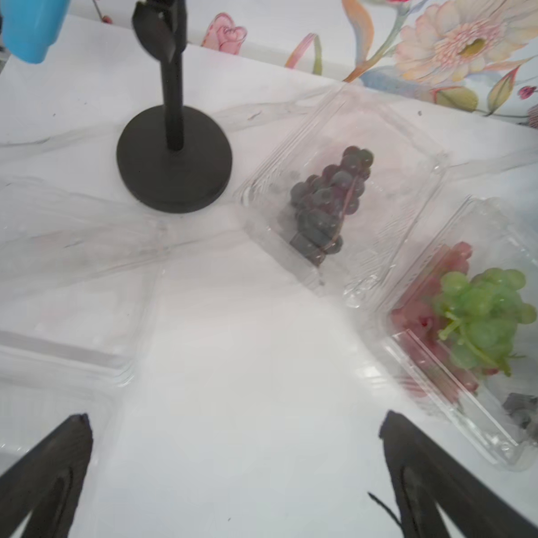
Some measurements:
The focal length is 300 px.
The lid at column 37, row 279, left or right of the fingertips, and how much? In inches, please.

6.5 inches to the left

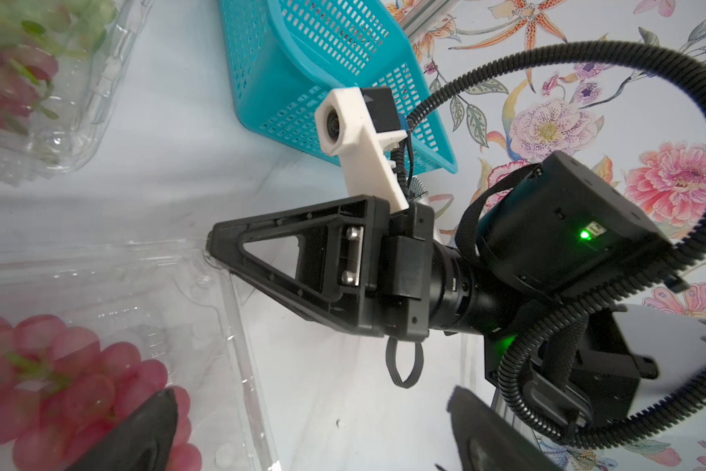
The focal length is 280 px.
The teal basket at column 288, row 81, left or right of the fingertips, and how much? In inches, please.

0.8 inches to the left

